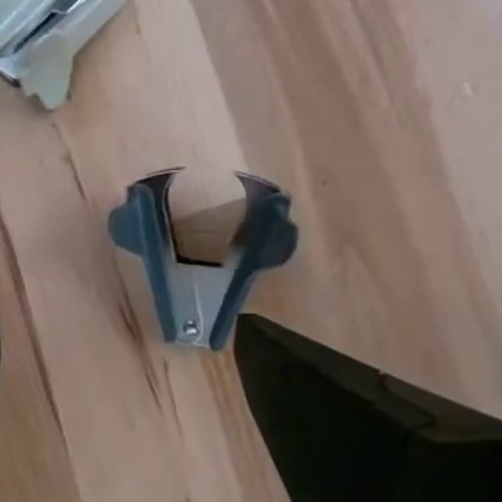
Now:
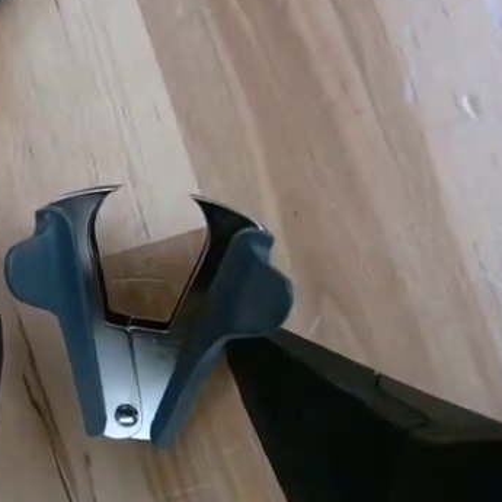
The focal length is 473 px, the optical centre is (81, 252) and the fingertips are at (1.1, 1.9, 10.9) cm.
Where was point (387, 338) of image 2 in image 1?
[396, 275]
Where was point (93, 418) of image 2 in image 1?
[168, 331]
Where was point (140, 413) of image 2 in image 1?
[201, 327]
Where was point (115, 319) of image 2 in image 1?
[183, 260]
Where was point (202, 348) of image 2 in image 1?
[241, 280]
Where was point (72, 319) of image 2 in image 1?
[153, 262]
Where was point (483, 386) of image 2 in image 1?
[473, 310]
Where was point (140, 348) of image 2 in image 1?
[199, 281]
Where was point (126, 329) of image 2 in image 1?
[191, 267]
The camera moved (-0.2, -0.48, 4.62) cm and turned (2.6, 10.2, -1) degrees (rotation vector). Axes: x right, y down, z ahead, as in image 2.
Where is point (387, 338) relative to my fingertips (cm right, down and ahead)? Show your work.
Match in image 1: (396, 275)
Lens distortion: small
Corrected for the turn = (396, 275) rotated by (-2.6, -10.2, 1) degrees = (287, 298)
Shift in x = 287 - 387 = -100 px
Pixels from centre = 287 - 81 = 206 px
Depth = (focal length * move right - pixels from centre * move ahead) / shift = (473 * (-0.2) - 206 * 4.62) / (-100) = (-94.6 - 951.72) / (-100) = -1046.32 / (-100) = 10.5 cm
Right of the camera = (x - centre x) * depth / focal length = (387 - 81) * 10.5 / 473 = 6.8 cm
Down from the camera = (y - centre y) * depth / focal length = (338 - 252) * 10.5 / 473 = 1.9 cm
From the fingertips = (right, down, depth) - fingertips = (6.8, 1.9, 10.5) - (1.1, 1.9, 10.9) = (5.7, 0.0, -0.4) cm
Between the fingers? no
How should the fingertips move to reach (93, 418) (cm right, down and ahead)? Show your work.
Match in image 1: (168, 331)
Lens distortion: small
Corrected for the turn = (168, 331) rotated by (-2.6, -10.2, 1) degrees = (82, 353)
Shift in y = 353 - 418 = -65 px
Pixels from centre = 353 - 252 = 101 px
Depth = (focal length * move down - pixels from centre * move ahead) / shift = (473 * (-0.48) - 101 * 4.62) / (-65) = (-227.04 - 466.62) / (-65) = -693.66 / (-65) = 10.7 cm
Right of the camera = (x - centre x) * depth / focal length = (93 - 81) * 10.7 / 473 = 0.3 cm
Down from the camera = (y - centre y) * depth / focal length = (418 - 252) * 10.7 / 473 = 3.8 cm
From the fingertips = (right, down, depth) - fingertips = (0.3, 3.8, 10.7) - (1.1, 1.9, 10.9) = (-0.8, 1.9, -0.2) cm
Between the fingers? maybe
